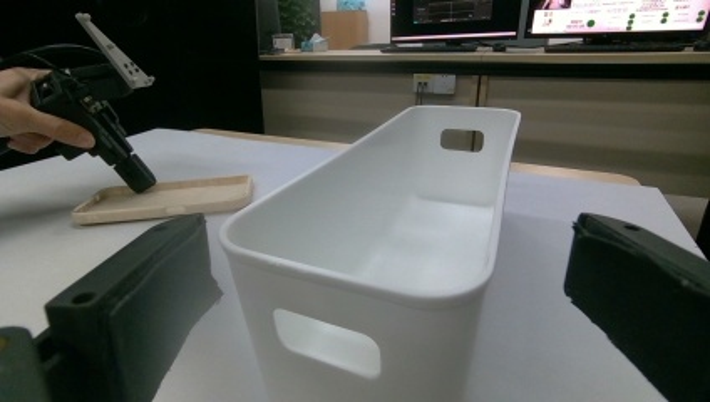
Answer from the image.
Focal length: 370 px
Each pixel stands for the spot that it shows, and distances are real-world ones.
distance from the point at (283, 342) to the point at (447, 181): 26.8 cm
distance from the point at (334, 111) to the point at (154, 141): 117.7 cm
distance from the point at (253, 191) to the point at (524, 74): 95.3 cm
nearest pick (the point at (283, 342), the point at (524, 74)): the point at (283, 342)
